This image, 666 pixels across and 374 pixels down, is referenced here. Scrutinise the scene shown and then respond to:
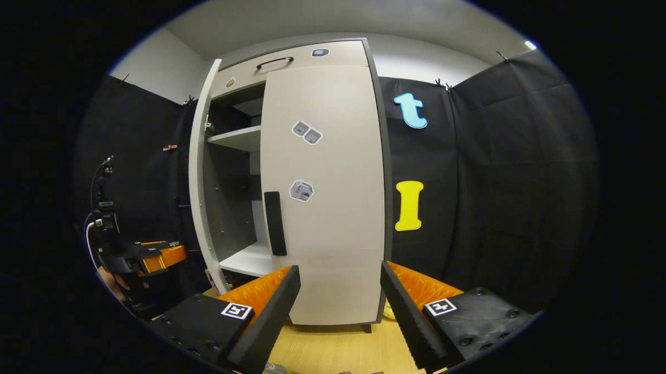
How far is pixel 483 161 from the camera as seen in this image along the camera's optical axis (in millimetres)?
737

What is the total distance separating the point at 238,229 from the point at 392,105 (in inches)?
44.79

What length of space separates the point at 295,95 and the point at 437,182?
989 mm

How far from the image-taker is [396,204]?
1016 millimetres

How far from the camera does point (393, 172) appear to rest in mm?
1003

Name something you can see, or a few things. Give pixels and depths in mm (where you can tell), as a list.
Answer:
- cabinet (290,58): 383 mm
- light wooden table (340,349)

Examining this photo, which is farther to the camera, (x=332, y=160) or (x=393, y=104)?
(x=393, y=104)

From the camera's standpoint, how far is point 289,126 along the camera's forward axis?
0.366 metres

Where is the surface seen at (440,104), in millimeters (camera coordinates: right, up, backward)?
(751, 656, -969)

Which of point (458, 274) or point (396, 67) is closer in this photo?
point (458, 274)

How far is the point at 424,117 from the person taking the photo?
97.5cm

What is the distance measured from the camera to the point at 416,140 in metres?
0.983

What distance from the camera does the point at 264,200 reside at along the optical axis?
1.144 ft

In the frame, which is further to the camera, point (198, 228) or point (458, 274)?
point (458, 274)

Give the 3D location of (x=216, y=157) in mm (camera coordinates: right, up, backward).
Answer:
(-386, 109, -495)

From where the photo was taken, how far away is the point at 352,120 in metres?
0.360

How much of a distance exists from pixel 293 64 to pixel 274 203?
438 millimetres

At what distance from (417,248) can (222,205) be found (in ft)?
3.681
